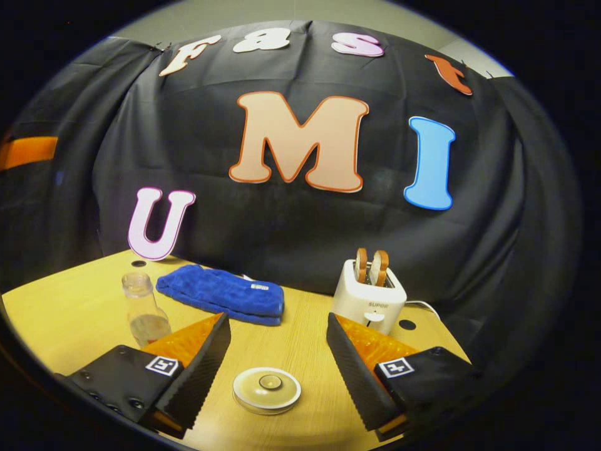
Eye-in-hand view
> How far into the scene is the white toaster located at [370, 294], counting from the camera? (Unit: cm) Return JSON.
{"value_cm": 30.4}
> which of the folded blue cloth located at [222, 294] and the spot at [373, 205] does the camera see from farther away
Return JSON.
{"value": "spot at [373, 205]"}
> depth from camera for the spot at [253, 376]
(Unit: cm) Return JSON.
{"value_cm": 21.3}
> Please verify whether the lens is less than 15 centimeters from the spot at [340, 304]. Return JSON.
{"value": false}
> Which sits further from the lens, the spot at [410, 220] or the spot at [290, 275]? Return JSON.
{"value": "spot at [290, 275]"}
> Determine the distance from the folded blue cloth located at [222, 294] to the spot at [236, 337]. (Unit: cm) Return JSON.
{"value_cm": 13.8}
